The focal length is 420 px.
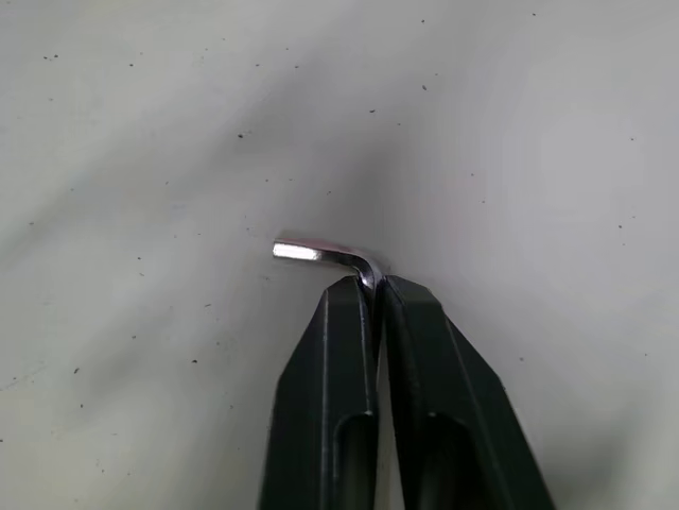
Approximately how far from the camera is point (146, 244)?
0.105 metres

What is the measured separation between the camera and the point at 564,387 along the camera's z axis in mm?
96

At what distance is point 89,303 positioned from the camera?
0.328 ft

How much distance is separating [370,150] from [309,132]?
0.018 metres

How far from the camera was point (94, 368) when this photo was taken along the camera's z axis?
3.76 inches

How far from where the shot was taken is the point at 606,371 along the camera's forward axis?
9.8 centimetres

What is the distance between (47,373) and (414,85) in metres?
0.121

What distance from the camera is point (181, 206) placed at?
4.27 inches

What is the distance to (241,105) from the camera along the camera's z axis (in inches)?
4.65

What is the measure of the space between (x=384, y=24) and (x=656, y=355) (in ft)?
0.385

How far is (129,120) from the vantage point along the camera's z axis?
11.6 cm

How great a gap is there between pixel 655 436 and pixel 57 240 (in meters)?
0.150

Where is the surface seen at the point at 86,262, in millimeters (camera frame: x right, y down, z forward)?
(-62, 2, 103)

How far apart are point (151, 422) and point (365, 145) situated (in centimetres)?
8.7

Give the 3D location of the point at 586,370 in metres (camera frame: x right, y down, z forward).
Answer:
(0.060, 0.028, 0.098)

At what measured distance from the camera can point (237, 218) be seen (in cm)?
10.8

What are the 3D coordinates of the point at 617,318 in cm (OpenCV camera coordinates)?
(7.1, 1.6, 10.3)

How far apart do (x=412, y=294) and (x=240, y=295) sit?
1.69 inches
